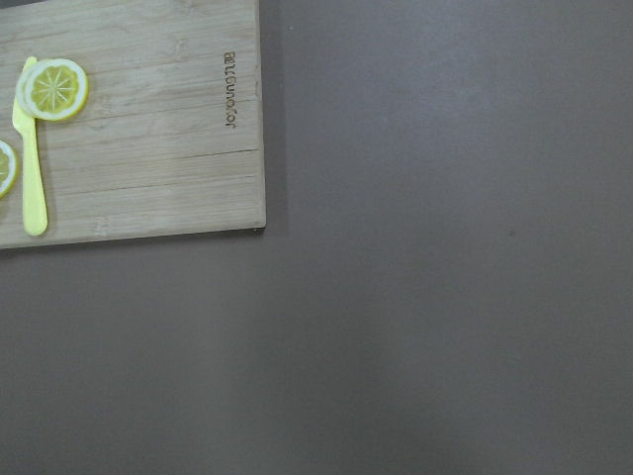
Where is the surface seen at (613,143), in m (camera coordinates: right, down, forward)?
(0.231, -0.072, 0.356)

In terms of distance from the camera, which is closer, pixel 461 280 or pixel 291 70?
pixel 461 280

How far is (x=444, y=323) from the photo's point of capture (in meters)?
0.359

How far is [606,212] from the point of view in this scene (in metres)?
0.350

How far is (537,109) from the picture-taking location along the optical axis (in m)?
0.370

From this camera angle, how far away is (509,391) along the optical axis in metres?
0.344

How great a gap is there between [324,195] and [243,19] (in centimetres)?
17.3

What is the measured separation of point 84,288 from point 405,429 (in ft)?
0.990

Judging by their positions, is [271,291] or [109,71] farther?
[109,71]

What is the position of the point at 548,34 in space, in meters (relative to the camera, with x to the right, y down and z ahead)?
(0.191, -0.167, 0.377)

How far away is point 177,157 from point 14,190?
0.523 feet

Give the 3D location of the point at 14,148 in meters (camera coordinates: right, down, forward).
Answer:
(-0.281, -0.081, 0.422)

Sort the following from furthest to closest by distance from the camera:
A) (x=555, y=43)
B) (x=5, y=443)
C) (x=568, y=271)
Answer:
(x=5, y=443), (x=555, y=43), (x=568, y=271)

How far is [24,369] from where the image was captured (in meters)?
0.411

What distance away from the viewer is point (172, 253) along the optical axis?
0.403m

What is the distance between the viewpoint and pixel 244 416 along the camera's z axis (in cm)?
37.4

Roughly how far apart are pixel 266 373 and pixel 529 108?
0.999 feet

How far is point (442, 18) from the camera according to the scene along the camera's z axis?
0.394 meters

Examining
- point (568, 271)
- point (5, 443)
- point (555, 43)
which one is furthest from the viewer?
point (5, 443)

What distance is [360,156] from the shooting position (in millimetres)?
388

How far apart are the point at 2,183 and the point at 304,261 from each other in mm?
286

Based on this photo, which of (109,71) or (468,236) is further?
(109,71)

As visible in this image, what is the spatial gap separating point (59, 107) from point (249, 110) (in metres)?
0.175
